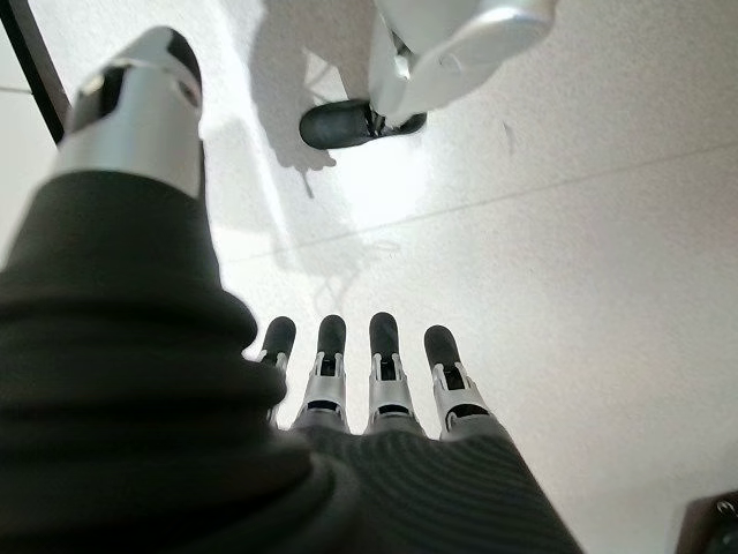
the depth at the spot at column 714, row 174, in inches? about 20.7 inches
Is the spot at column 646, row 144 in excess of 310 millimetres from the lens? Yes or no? yes
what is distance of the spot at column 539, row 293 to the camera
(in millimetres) about 606 millimetres
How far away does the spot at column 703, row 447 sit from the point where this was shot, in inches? about 28.7 inches
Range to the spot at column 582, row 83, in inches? about 19.2 inches
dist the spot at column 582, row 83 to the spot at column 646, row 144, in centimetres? about 14.2 centimetres
